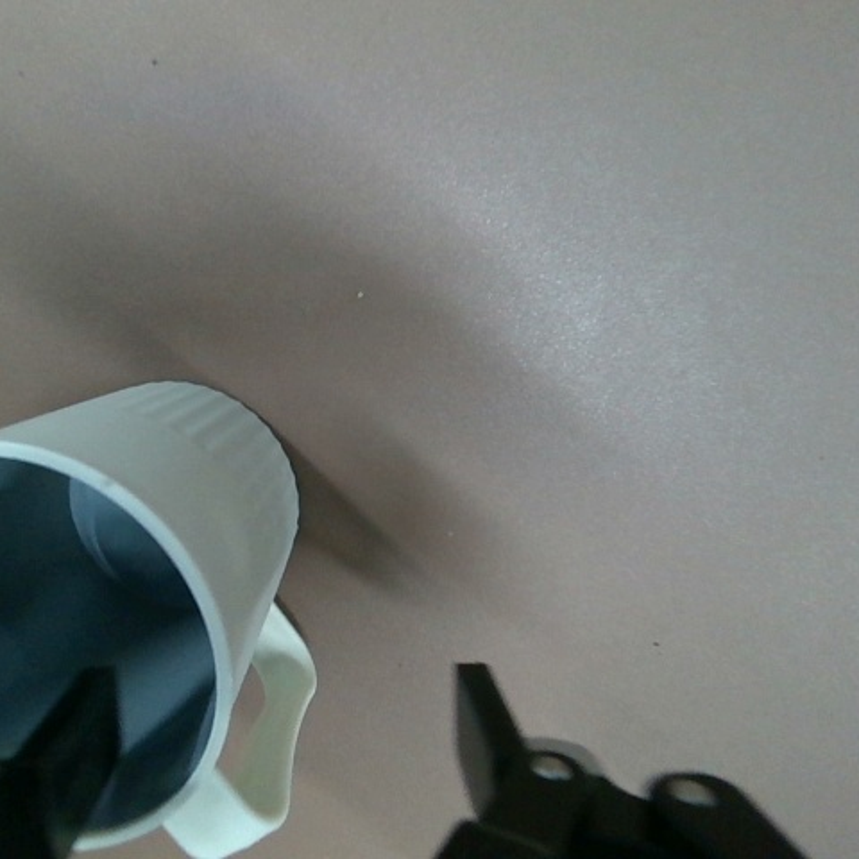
My fingers vs the cup at 117,528: how far apart, left to right?
left 5.7 cm

From the fingertips, how far forward (along the gripper axis) is the cup at 117,528?
approx. 5.9 cm

How much up or down, in gripper terms, separates the jaws' aim from the cup at 117,528?
up 2.2 cm

